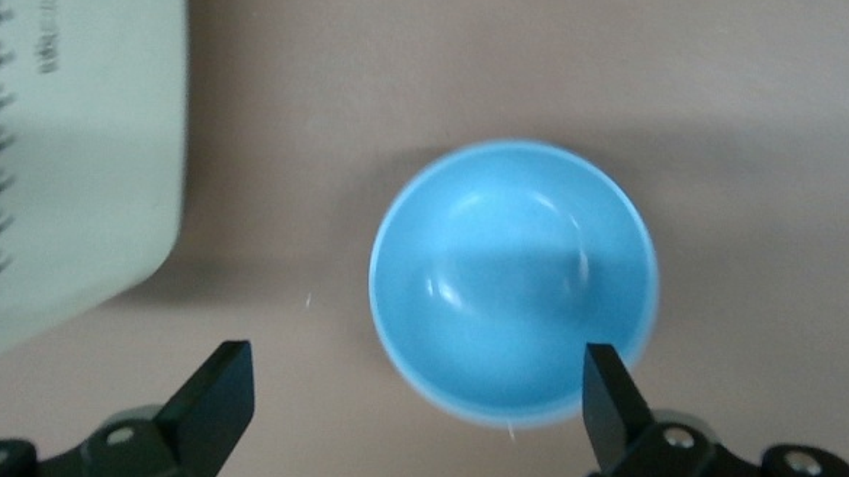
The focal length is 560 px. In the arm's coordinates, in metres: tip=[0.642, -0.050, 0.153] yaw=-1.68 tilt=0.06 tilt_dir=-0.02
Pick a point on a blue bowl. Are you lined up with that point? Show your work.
Blue bowl: pixel (514, 252)
Spot straight below the gripper: (435, 275)
Offset right in the image: about 0.041 m
Offset up in the image: about 0.011 m
Image right, in the arm's axes = (cos(yaw), sin(yaw)) = (cos(-1.68), sin(-1.68)) = (-0.109, -0.994)
Image up, in the arm's axes = (-sin(yaw), cos(yaw)) = (0.994, -0.109)
Move = offset right * image right + offset up * image up = 0.041 * (-0.109, -0.994) + 0.011 * (0.994, -0.109) = (0.006, -0.042) m
Target = tip + move = (0.642, -0.050) + (0.006, -0.042) = (0.648, -0.092) m
Distance to move = sqrt(0.006^2 + (-0.042)^2) = 0.042 m
Lined up (within 0.02 m)? 0.042 >= 0.02, so no
